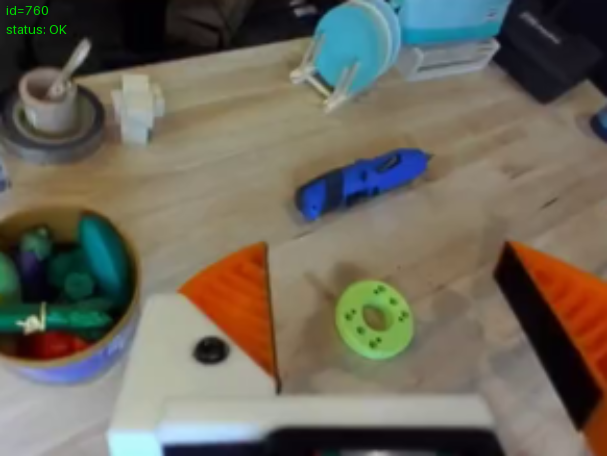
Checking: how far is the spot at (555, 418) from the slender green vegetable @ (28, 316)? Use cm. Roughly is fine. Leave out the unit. 56
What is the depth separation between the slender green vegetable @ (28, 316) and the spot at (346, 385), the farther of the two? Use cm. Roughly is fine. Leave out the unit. 13
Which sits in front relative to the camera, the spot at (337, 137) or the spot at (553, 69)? spot at (337, 137)
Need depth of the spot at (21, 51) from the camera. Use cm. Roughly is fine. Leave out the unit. 155
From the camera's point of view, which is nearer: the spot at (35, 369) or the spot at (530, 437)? spot at (35, 369)
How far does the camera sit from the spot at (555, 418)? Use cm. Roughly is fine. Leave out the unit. 55
